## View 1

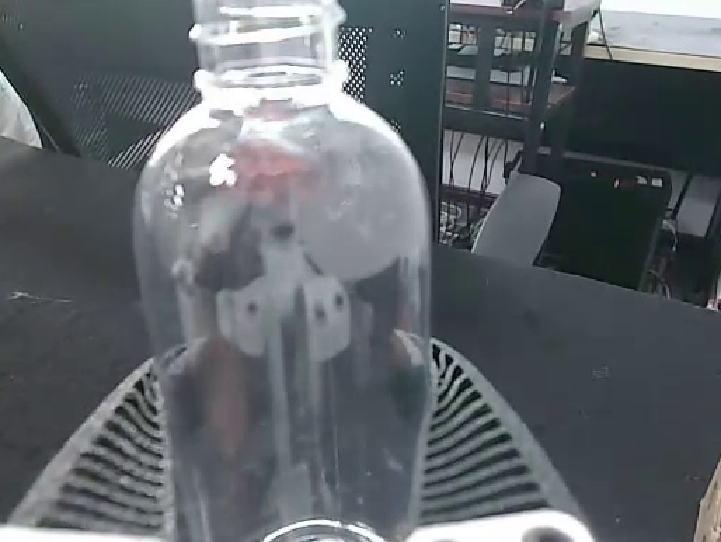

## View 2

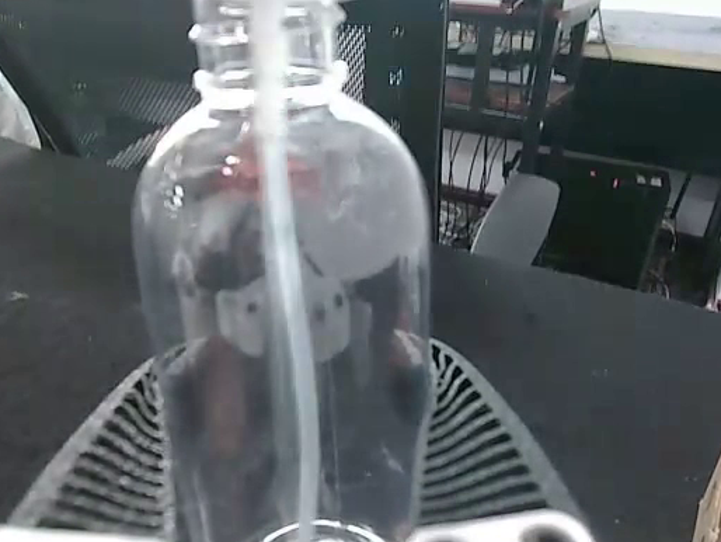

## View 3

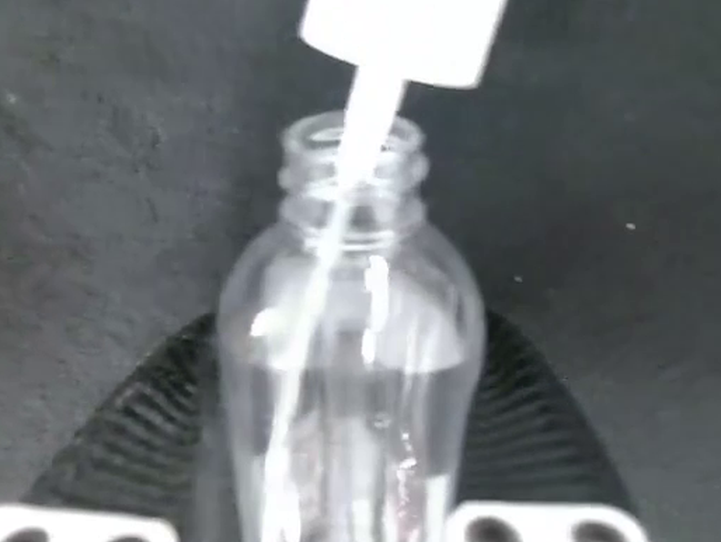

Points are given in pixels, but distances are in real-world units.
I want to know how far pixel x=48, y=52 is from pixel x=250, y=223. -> Roughly 47 mm
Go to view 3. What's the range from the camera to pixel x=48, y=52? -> Roughly 108 mm
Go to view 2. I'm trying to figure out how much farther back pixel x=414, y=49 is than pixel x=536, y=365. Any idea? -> Roughly 59 mm
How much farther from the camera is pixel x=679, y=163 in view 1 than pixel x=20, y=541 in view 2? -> 1302 mm
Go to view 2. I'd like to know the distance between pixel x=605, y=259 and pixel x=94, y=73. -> Roughly 1203 mm
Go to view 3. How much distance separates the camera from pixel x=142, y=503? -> Roughly 87 mm
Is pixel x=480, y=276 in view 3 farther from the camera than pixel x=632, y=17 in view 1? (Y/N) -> N
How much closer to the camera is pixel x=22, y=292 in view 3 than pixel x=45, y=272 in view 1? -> 325 mm
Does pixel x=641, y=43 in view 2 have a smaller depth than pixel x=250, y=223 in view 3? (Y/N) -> N
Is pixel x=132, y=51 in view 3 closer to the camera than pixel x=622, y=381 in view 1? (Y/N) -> Y
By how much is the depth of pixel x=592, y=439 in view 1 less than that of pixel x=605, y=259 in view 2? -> 1124 mm
